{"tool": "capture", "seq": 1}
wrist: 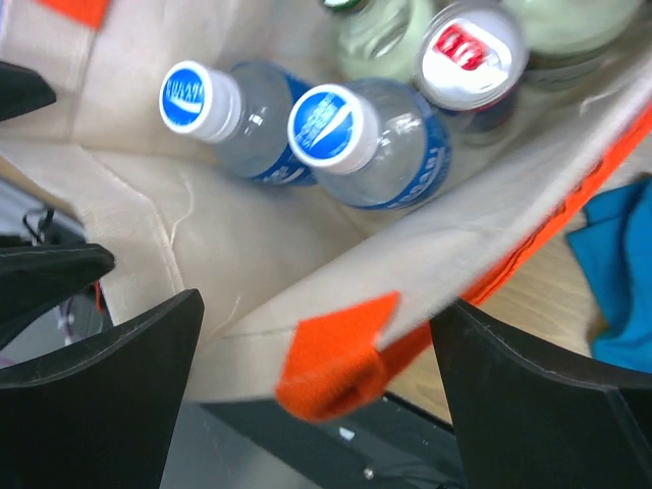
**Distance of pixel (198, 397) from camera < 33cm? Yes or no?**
yes

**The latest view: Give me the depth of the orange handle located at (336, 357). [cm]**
about 11.8cm

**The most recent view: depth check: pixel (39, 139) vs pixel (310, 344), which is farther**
pixel (39, 139)

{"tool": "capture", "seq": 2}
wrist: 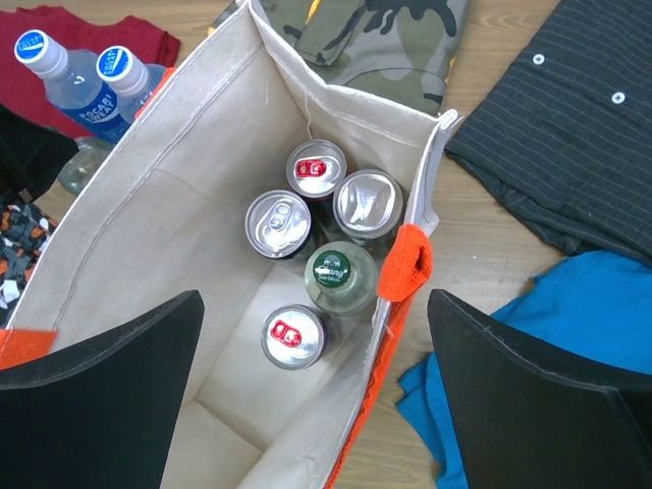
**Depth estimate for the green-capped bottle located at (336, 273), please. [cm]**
about 28.4cm

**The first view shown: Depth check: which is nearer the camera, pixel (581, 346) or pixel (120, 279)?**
pixel (120, 279)

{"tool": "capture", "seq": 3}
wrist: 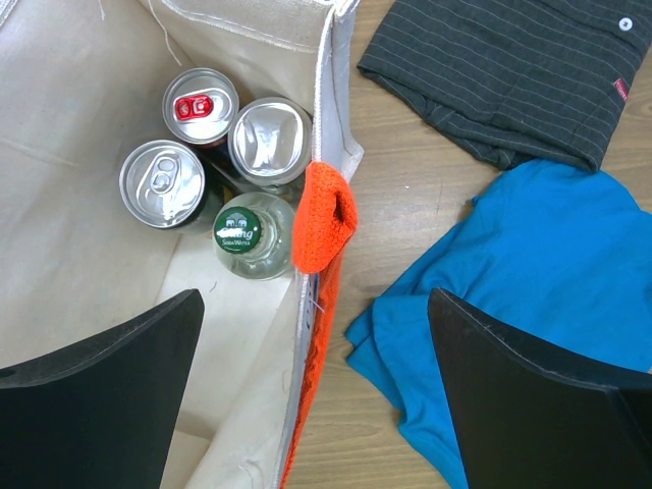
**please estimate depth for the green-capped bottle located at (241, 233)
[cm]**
about 22.6cm

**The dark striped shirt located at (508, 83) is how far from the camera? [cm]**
about 37.8cm

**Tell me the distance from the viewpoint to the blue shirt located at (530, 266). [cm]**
about 36.5cm

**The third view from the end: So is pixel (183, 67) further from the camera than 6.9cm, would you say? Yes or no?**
yes

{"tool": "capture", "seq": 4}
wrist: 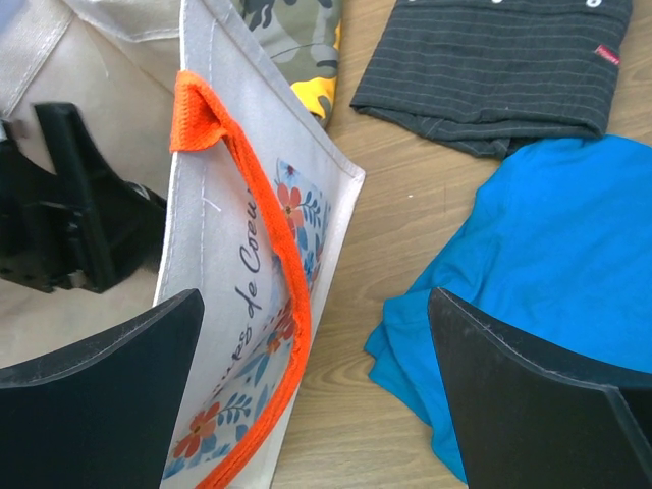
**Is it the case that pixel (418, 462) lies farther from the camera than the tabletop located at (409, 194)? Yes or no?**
no

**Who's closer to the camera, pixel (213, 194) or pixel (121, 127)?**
pixel (213, 194)

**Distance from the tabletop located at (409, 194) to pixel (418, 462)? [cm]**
about 24.7cm

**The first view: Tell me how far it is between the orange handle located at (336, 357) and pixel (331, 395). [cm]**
about 1.1cm

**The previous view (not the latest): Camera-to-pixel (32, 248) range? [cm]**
about 24.2cm

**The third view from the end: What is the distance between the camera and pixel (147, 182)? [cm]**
about 25.6cm

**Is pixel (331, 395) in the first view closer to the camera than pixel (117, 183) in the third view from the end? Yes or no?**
yes

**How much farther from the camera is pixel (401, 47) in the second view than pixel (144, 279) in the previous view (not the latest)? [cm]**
8.8cm

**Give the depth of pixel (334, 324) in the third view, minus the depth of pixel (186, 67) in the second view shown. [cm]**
16.0cm

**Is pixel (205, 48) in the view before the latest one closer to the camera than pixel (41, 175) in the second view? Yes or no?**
yes

